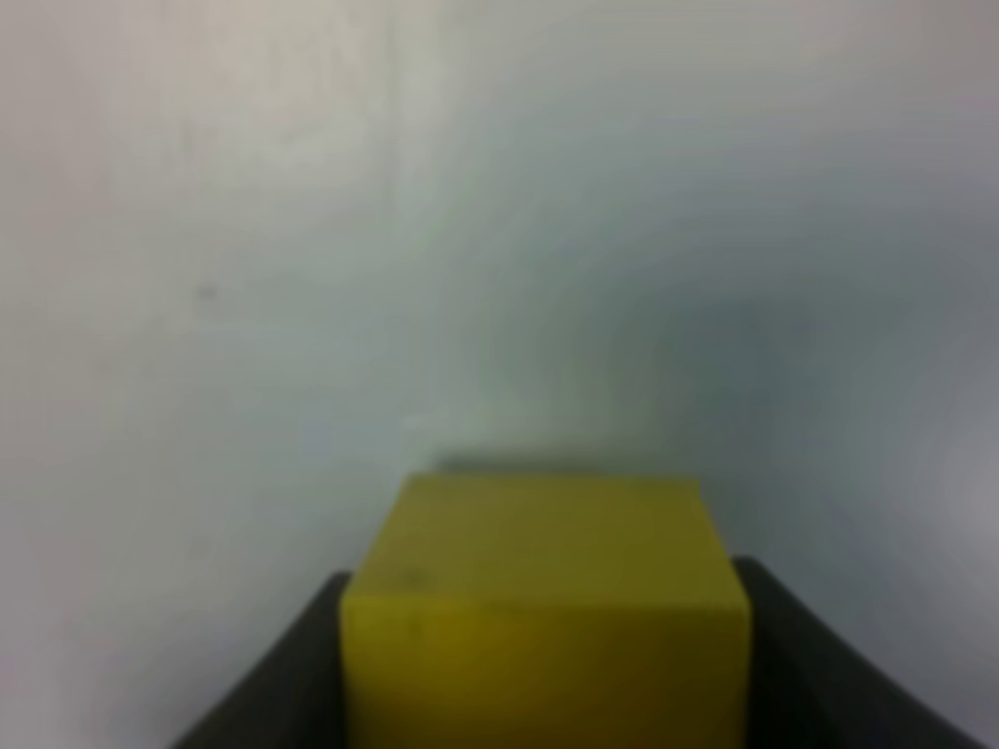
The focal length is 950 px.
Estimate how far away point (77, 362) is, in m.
0.141
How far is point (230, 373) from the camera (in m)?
0.142
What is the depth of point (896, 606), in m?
0.102
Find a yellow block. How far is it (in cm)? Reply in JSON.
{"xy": [525, 612], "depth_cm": 9.5}
